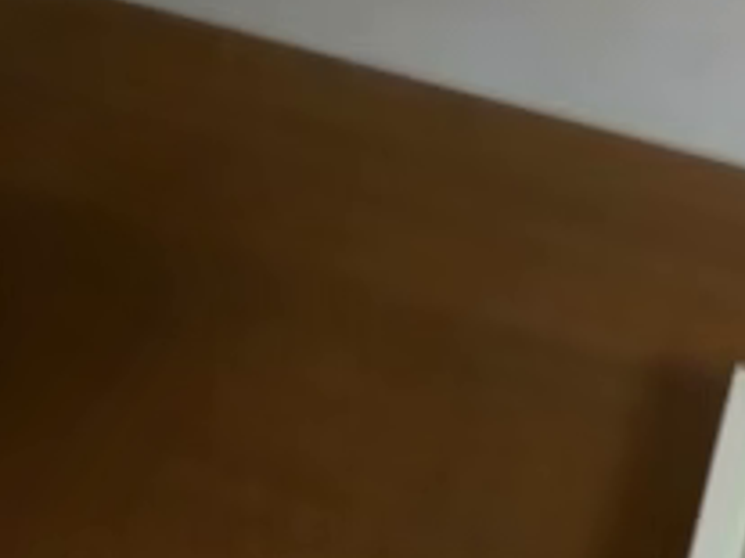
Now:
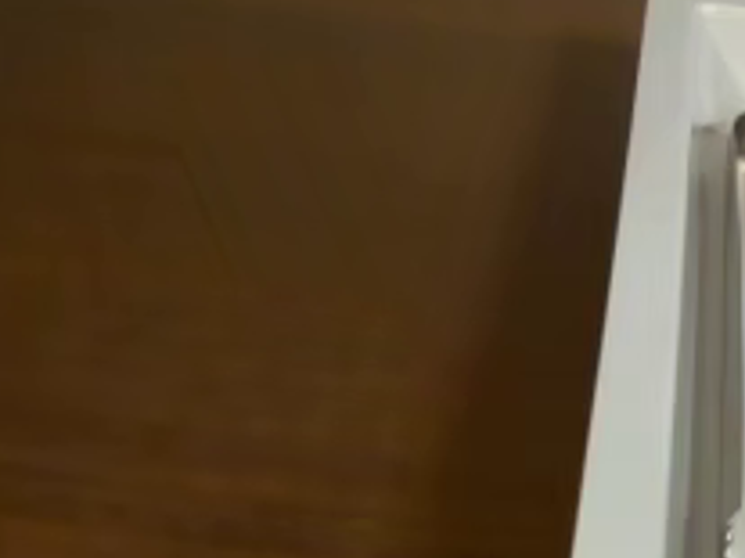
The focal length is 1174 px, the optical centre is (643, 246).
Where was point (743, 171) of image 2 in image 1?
out of view
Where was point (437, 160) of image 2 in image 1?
[529, 518]
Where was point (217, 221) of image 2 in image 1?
out of view
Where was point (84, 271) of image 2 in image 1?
out of view
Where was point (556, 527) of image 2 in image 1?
out of view
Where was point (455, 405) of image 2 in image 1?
out of view
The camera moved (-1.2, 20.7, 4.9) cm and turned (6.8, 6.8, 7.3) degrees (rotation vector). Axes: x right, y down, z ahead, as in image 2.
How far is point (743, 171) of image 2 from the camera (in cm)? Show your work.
In image 1: out of view, so can't triangulate
Depth ≈ 41.3 cm
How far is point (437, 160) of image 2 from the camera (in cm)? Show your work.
In image 1: (529, 518)
Lens distortion: small
With the camera's turn undone = (529, 518) rotated by (-6.8, -6.8, -7.3) degrees = (426, 698)
Disparity in y = 698 - 160 = 538 px
Pixels from centre = 698 - 246 = 452 px
Depth = (focal length * move down - pixels from centre * move ahead) / disparity = (1174 * 20.7 - 452 * 4.9) / 538 = (24301.8 - 2214.8) / 538 = 22087 / 538 = 41.1 cm
